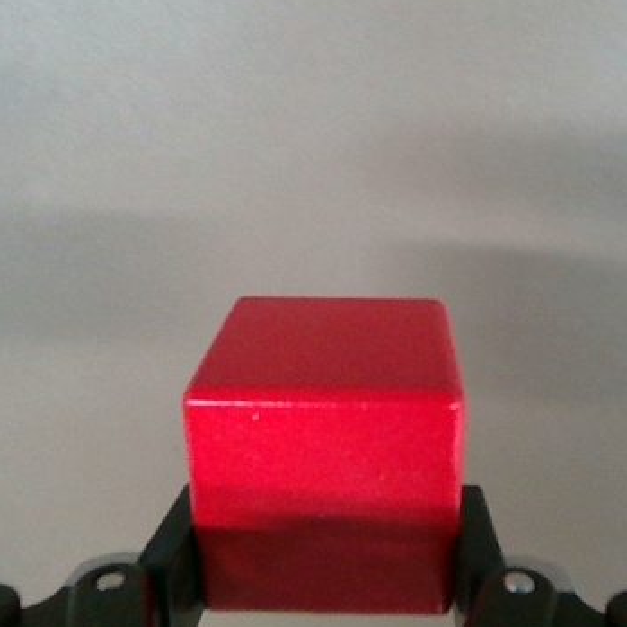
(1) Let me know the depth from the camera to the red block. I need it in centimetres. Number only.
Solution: 12.1
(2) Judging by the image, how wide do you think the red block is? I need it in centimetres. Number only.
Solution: 4.9
